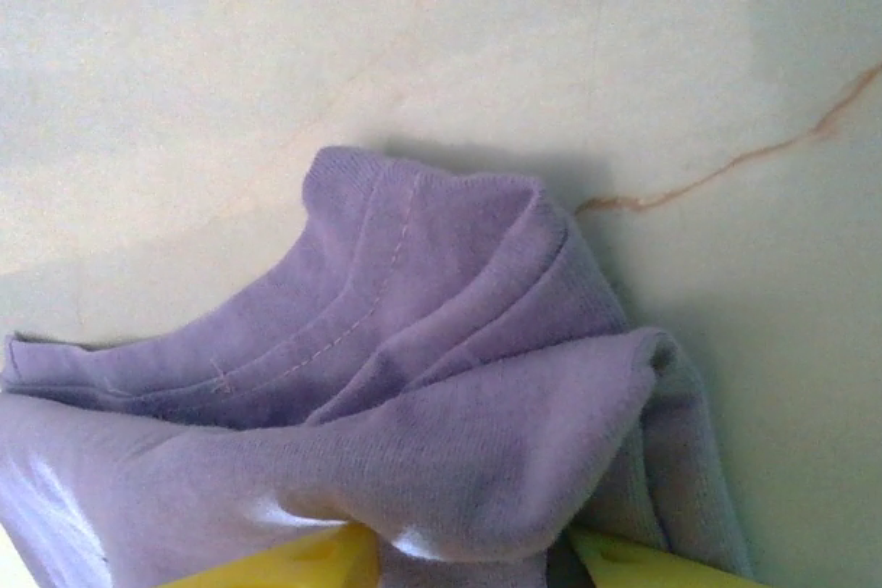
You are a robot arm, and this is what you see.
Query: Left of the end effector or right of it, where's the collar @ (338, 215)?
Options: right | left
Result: left
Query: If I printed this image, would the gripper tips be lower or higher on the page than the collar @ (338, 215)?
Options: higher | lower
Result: lower
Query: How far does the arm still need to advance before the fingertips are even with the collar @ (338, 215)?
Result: 0.7 in
